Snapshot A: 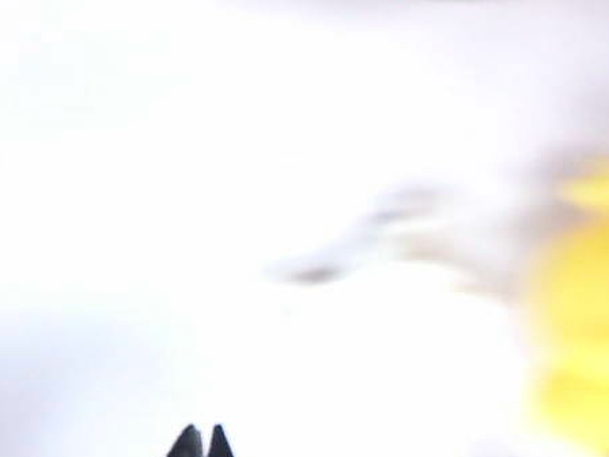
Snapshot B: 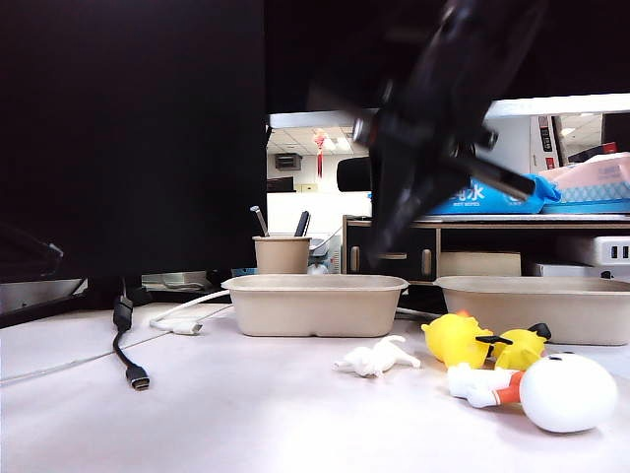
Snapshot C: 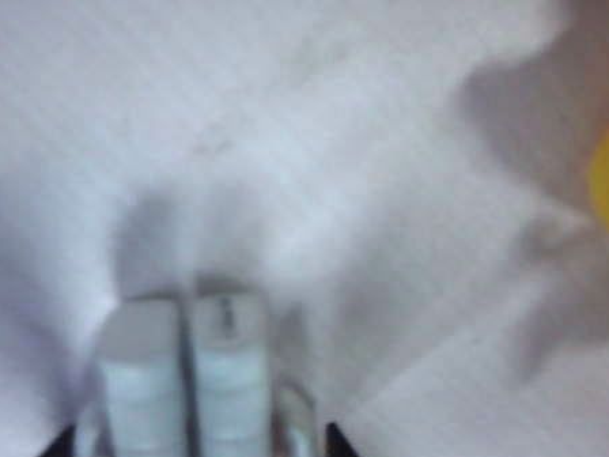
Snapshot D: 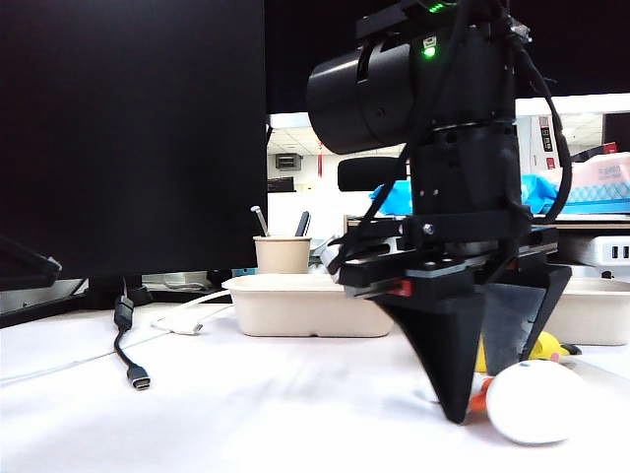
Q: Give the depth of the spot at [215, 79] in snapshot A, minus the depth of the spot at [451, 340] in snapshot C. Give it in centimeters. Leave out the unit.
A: 7.8
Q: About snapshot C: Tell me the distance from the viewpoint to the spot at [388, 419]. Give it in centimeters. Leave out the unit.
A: 10.8
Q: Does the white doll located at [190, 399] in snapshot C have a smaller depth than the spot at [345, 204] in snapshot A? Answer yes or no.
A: Yes
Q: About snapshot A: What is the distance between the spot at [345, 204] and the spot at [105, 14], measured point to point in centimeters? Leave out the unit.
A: 9.7
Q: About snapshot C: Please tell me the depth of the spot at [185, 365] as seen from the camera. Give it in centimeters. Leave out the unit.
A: 9.1
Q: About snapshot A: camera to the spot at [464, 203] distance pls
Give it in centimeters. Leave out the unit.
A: 16.4
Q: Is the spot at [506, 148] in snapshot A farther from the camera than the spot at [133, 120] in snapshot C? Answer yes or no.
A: Yes
